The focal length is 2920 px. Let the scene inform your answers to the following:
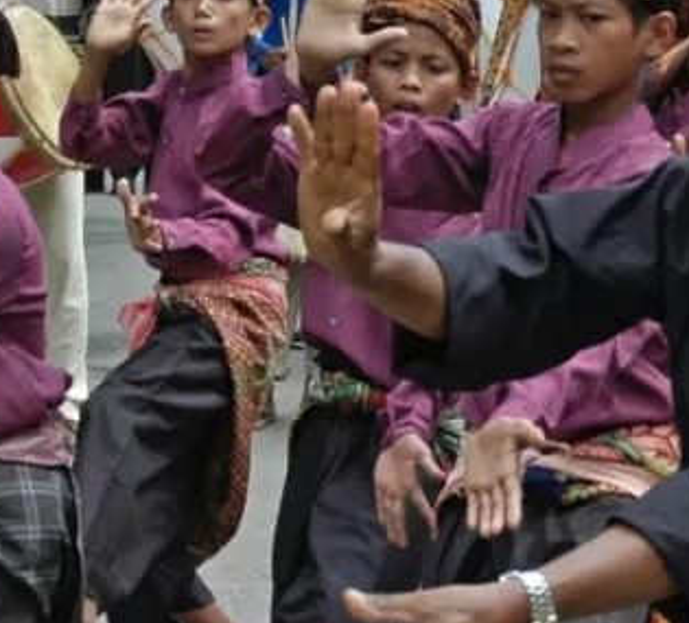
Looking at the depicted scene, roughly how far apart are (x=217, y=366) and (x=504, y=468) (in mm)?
2515

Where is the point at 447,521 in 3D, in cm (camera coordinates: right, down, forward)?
(18, 37, 510)

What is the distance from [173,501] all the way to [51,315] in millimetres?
3559

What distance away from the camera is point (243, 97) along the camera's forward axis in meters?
5.50

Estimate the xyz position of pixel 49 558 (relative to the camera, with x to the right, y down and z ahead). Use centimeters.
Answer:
(-50, 42, 491)

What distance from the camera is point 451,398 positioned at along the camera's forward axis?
546cm

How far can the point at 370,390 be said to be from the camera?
5936 millimetres

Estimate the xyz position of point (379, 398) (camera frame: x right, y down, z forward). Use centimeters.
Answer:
(7, 18, 593)

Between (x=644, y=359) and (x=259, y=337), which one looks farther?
(x=259, y=337)

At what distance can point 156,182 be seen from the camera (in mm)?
6657

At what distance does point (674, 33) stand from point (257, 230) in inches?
65.3

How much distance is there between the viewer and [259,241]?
6.61 meters

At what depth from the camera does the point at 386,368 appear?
583 cm

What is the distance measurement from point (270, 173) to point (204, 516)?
1.18m

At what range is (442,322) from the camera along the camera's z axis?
11.5ft

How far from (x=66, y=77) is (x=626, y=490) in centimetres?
402

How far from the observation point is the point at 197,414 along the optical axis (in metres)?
6.40

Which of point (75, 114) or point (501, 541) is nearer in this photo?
point (501, 541)

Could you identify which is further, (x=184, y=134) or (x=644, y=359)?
(x=184, y=134)

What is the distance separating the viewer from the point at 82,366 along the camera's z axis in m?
10.3

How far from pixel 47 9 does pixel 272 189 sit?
435 cm
